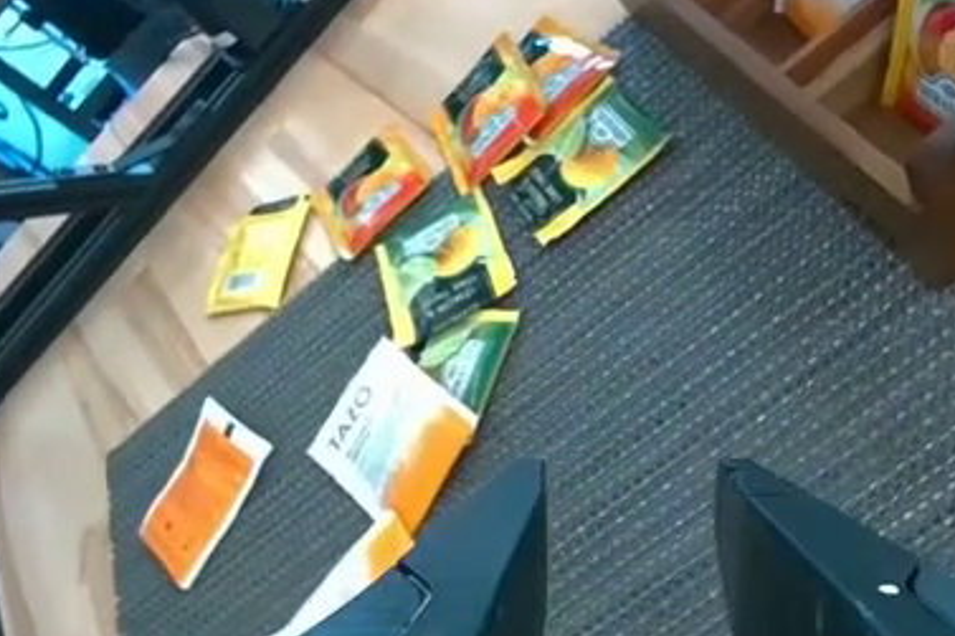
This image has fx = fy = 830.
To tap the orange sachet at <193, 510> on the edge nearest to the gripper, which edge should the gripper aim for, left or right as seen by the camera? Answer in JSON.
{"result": "right"}
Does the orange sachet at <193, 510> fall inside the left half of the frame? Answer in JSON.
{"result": "yes"}
